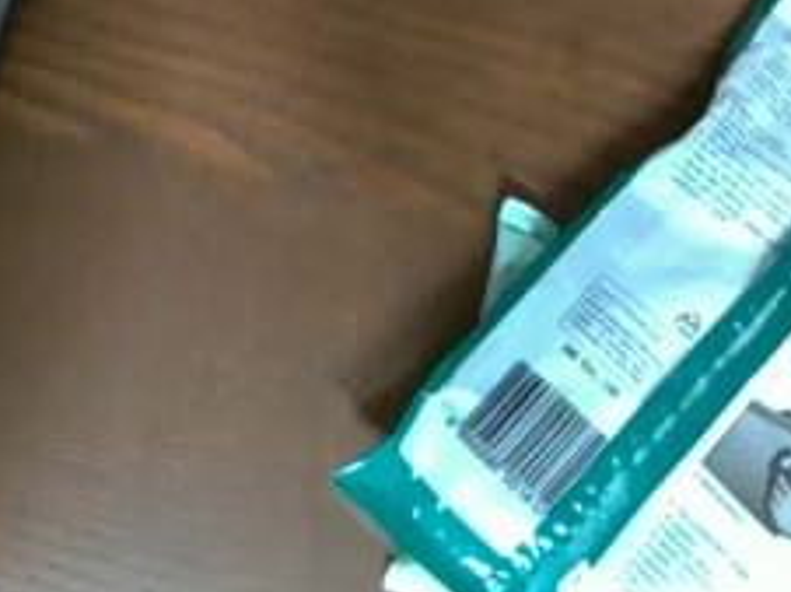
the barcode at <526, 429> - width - 0.036 meters
